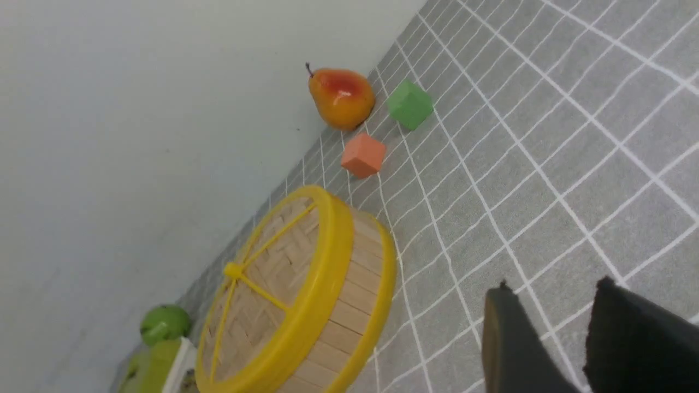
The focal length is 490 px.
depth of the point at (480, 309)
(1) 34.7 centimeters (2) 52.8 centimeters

1

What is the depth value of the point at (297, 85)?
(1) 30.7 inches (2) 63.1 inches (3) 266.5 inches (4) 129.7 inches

1

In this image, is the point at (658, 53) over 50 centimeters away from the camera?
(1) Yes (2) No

2

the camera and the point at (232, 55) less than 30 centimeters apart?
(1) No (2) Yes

1

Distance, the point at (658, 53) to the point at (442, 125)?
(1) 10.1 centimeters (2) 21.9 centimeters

2

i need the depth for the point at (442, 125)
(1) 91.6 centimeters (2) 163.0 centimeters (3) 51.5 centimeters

3

